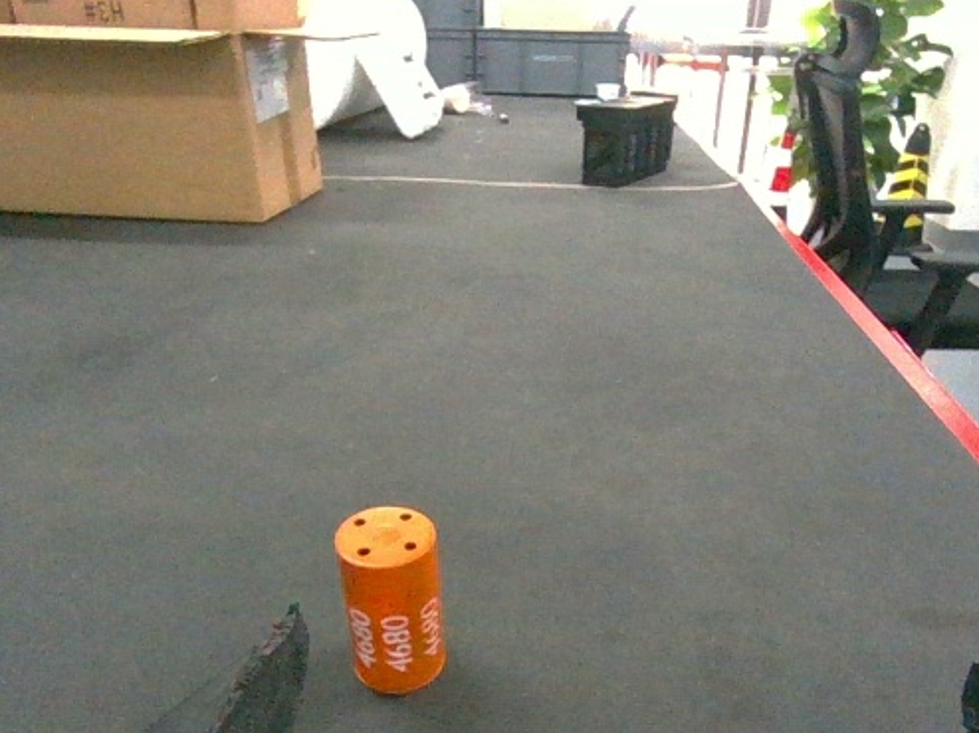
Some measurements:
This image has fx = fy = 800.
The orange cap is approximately 4 cm in width.
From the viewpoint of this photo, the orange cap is 35 cm away.
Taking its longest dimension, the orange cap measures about 9 cm.
